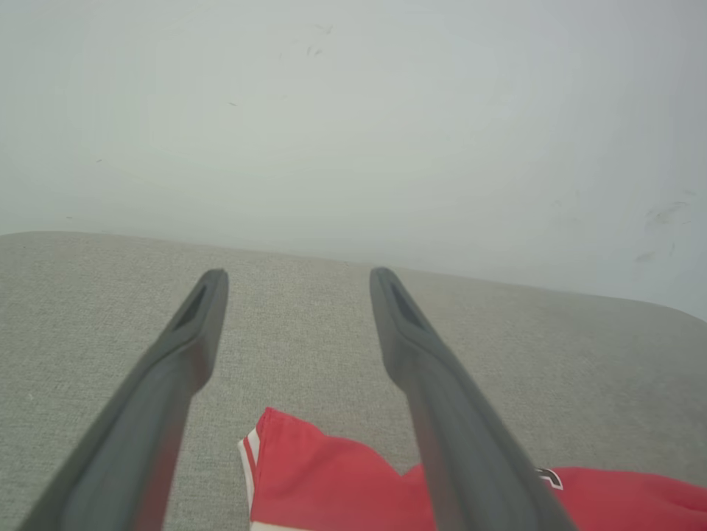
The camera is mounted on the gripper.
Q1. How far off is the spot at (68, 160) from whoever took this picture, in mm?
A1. 526 millimeters

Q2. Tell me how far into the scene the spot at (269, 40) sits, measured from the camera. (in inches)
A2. 19.5 inches

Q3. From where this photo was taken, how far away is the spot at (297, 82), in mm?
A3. 529 millimeters

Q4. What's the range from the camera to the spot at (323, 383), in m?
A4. 0.302 meters

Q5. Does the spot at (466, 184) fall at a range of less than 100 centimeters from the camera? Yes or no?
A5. Yes

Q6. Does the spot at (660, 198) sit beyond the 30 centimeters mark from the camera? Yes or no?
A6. Yes

